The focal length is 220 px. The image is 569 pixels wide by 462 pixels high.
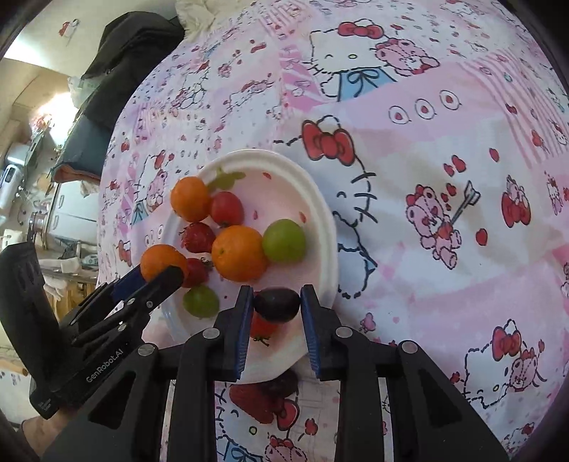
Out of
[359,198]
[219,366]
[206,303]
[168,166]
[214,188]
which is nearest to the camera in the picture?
[219,366]

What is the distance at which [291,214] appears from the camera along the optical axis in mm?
166

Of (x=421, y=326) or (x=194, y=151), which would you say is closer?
(x=421, y=326)

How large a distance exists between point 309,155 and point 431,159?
8.9 cm

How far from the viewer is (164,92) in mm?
365

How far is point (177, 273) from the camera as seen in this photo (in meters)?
0.158

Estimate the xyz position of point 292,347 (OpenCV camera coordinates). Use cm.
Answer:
(1.1, 7.3, 13.1)

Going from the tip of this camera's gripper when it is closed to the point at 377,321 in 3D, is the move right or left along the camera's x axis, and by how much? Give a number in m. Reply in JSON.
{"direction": "right", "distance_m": 0.057}

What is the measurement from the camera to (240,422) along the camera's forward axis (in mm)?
145

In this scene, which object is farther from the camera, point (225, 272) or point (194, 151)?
point (194, 151)

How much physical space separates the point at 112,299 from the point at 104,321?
0.180 feet

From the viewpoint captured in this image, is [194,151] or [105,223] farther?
[105,223]

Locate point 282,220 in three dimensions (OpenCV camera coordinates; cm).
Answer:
(0.5, -1.1, 14.9)

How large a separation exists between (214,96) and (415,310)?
0.332m

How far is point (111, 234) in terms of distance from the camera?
318 mm

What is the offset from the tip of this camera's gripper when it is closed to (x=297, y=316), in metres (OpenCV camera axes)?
(0.014, 0.020, 0.017)

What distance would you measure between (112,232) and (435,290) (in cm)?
44.3

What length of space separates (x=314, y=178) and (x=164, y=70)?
56.9 cm

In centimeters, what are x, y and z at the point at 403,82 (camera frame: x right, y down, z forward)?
(9.6, -11.5, 11.3)

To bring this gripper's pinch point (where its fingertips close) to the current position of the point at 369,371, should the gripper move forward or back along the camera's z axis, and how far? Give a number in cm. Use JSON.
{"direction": "back", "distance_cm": 7.6}

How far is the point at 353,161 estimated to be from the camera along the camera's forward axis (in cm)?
13.5

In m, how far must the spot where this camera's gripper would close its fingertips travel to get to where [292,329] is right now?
0.034

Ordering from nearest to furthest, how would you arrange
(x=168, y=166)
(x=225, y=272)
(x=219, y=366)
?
(x=219, y=366) → (x=225, y=272) → (x=168, y=166)

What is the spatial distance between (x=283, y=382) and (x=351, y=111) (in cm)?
20.3

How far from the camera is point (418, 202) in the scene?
0.366 feet

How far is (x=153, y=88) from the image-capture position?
0.382 metres

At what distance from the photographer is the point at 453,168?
9.4cm
